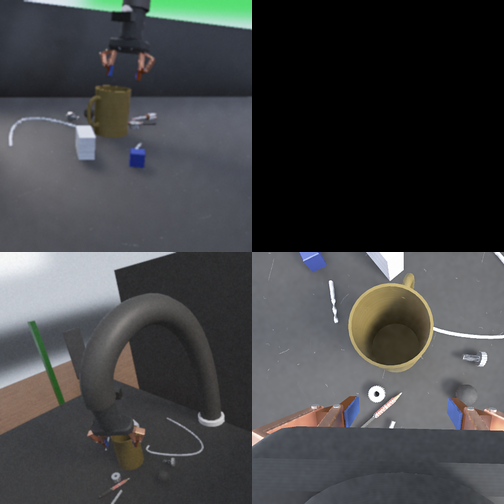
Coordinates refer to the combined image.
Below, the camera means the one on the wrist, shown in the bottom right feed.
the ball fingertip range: 136 mm
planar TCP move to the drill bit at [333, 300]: Left by 118 mm, up by 118 mm
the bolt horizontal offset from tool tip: Right by 118 mm
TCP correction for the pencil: Left by 38 mm, down by 61 mm
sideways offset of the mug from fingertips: Left by 21 mm
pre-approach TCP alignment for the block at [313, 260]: Left by 143 mm, up by 176 mm
